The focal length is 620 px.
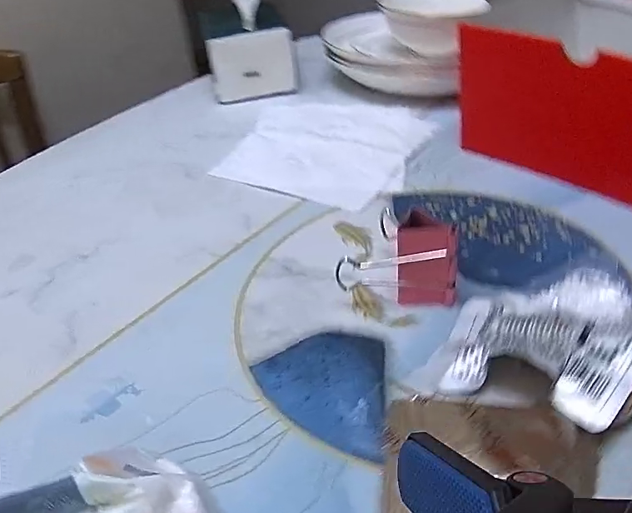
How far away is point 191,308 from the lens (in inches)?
14.55

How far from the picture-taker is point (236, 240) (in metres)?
0.42

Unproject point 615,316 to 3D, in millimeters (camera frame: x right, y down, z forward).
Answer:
(162, 29, 306)

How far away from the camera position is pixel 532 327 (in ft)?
0.95

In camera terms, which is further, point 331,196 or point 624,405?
point 331,196

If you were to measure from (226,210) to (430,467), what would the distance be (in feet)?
1.17

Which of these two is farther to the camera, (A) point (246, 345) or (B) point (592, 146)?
(B) point (592, 146)

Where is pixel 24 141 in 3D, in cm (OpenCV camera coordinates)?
(-55.3, -23.0, 109.6)

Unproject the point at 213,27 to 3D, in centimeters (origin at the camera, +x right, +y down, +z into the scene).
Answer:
(-10.3, -24.6, 63.4)

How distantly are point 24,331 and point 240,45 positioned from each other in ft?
1.23

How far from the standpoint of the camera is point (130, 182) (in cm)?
51.3

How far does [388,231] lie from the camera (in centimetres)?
42.0

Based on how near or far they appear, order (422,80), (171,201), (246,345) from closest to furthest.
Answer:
(246,345) < (171,201) < (422,80)

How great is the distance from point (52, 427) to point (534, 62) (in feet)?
1.31

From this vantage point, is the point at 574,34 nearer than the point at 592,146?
No

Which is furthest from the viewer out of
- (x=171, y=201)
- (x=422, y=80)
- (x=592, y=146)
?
(x=422, y=80)

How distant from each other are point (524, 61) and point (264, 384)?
0.987 ft

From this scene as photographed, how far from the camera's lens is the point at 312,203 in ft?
1.51

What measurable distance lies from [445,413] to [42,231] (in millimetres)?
352

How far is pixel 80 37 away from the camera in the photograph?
48.85 inches

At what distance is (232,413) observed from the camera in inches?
11.80

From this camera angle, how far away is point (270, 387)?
1.021 ft

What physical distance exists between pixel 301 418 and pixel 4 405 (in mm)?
166
